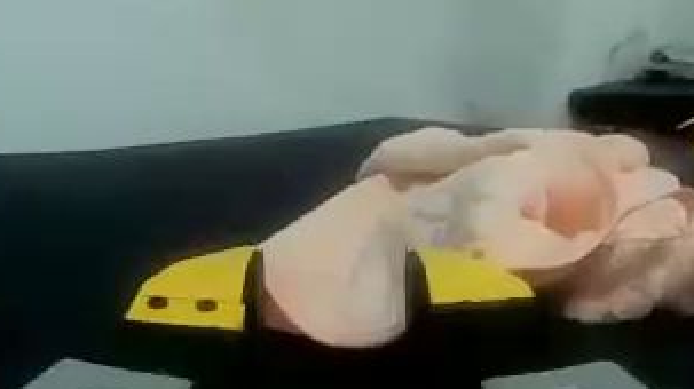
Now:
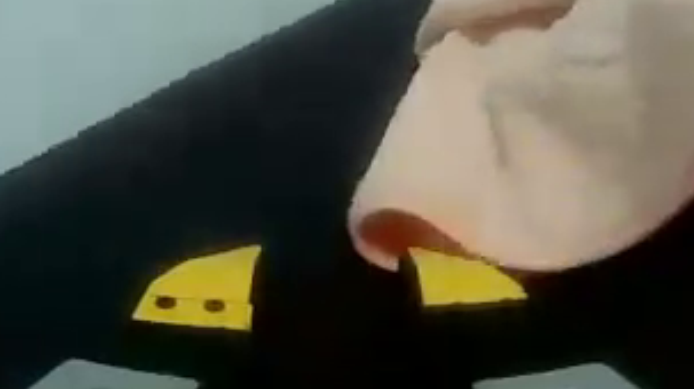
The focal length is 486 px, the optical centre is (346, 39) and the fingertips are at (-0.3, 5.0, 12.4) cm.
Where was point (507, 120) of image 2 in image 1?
[374, 242]
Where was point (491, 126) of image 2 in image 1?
[361, 250]
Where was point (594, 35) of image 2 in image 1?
[449, 195]
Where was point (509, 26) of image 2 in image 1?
[419, 181]
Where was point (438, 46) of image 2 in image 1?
[363, 182]
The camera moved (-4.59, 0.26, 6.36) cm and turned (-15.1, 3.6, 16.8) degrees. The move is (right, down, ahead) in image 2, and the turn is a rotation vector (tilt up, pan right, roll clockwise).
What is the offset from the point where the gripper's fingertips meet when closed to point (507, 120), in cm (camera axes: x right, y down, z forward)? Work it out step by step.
Match in image 1: (374, 242)
Lens distortion: small
With the camera's turn undone = (374, 242) rotated by (15.1, -3.6, -16.8) degrees = (378, 94)
Parallax in x = 378 − 507 = -129 px
Pixels from centre = 378 − 346 = 32 px
Depth = (focal length × move right − pixels from centre × move ahead) ÷ parallax = (486 × (-4.59) − 32 × 6.36) ÷ (-129) = (-2230.74 − 203.52) ÷ (-129) = -2434.26 ÷ (-129) = 18.9 cm
Right of the camera ≈ 6.5 cm
Down from the camera ≈ 3.3 cm
From the fingertips = (right, down, depth) − fingertips = (6.5, 3.3, 18.9) − (-0.3, 5.0, 12.4) = (6.8, -1.7, 6.5) cm
Would the fingertips close on that exact spot? no
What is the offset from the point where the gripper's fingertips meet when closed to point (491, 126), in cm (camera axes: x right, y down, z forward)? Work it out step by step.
Match in image 1: (361, 250)
Lens distortion: large, but it has little effect on this depth
With the camera's turn undone = (361, 250) rotated by (15.1, -3.6, -16.8) degrees = (369, 104)
Parallax in x = 369 − 491 = -122 px
Pixels from centre = 369 − 346 = 23 px
Depth = (focal length × move right − pixels from centre × move ahead) ÷ parallax = (486 × (-4.59) − 23 × 6.36) ÷ (-122) = (-2230.74 − 146.28) ÷ (-122) = -2377.02 ÷ (-122) = 19.5 cm
Right of the camera ≈ 6.1 cm
Down from the camera ≈ 3.7 cm
From the fingertips = (right, down, depth) − fingertips = (6.1, 3.7, 19.5) − (-0.3, 5.0, 12.4) = (6.4, -1.3, 7.1) cm
Would the fingertips close on that exact spot? no
